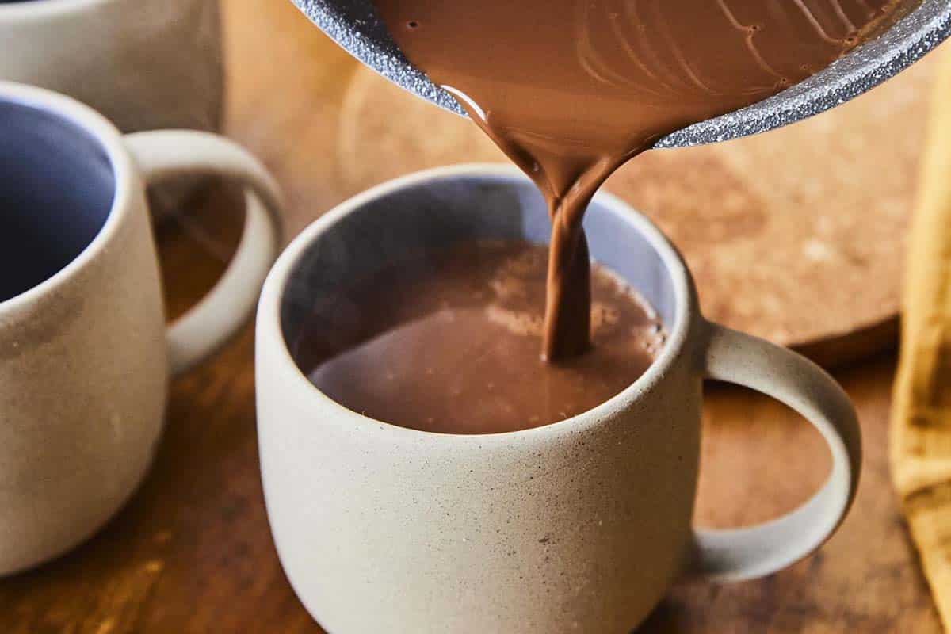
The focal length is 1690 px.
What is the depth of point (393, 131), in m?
0.500
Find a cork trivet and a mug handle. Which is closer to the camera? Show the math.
Cork trivet: pixel (728, 208), depth ≈ 47.1 cm
Mug handle: pixel (823, 416), depth ≈ 32.8 cm
Depths: 32.8 < 47.1
Answer: mug handle
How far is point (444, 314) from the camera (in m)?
0.373
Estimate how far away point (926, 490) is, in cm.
38.3
